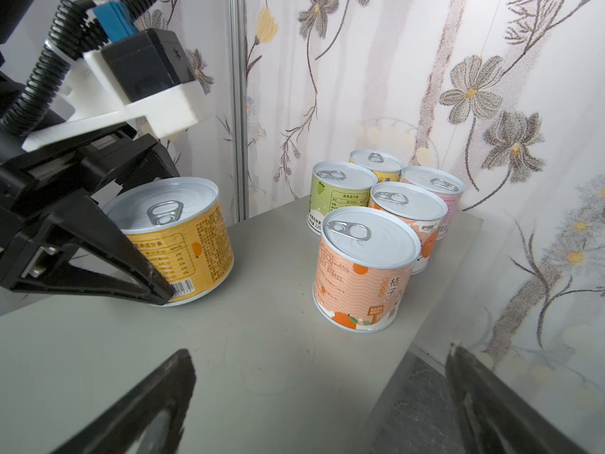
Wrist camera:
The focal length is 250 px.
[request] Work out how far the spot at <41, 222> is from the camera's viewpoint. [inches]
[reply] 5.7in.
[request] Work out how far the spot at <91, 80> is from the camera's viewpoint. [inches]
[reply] 5.5in.
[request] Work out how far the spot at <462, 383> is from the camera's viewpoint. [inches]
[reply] 3.1in.
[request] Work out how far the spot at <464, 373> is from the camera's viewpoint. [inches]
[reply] 3.1in.
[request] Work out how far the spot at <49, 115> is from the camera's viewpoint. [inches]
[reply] 6.3in.
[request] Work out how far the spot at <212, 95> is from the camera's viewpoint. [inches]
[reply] 28.8in.
